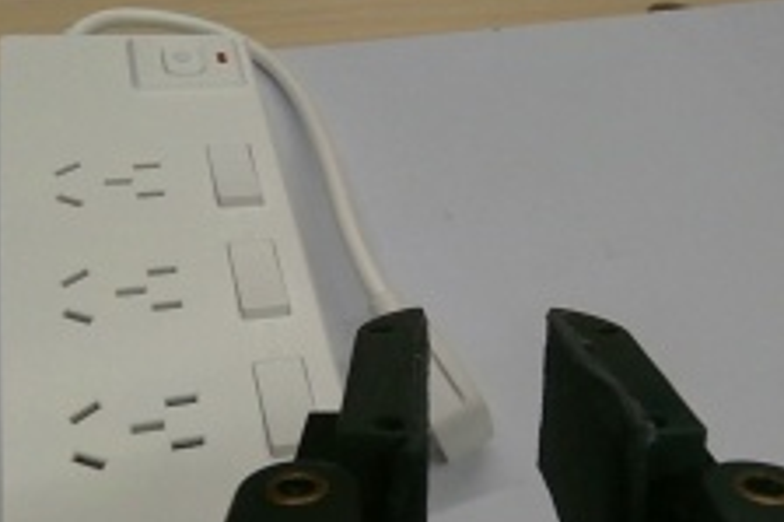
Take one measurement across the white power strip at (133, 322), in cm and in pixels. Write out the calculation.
Real size ~ 8.5 cm
Edge pixels: (1, 322), (320, 322)
Apparent size = 320 - 1 = 319 px
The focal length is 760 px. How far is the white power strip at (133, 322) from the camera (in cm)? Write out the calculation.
Distance from the camera = focal length * real size / apparent size = 760 * 8.5 / 319 = 20.3 cm
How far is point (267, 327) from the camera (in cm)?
21.5
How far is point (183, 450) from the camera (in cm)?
18.9
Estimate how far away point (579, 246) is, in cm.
29.5
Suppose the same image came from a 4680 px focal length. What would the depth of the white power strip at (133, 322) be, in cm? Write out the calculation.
Distance from the camera = focal length * real size / apparent size = 4680 * 8.5 / 319 = 124.7 cm
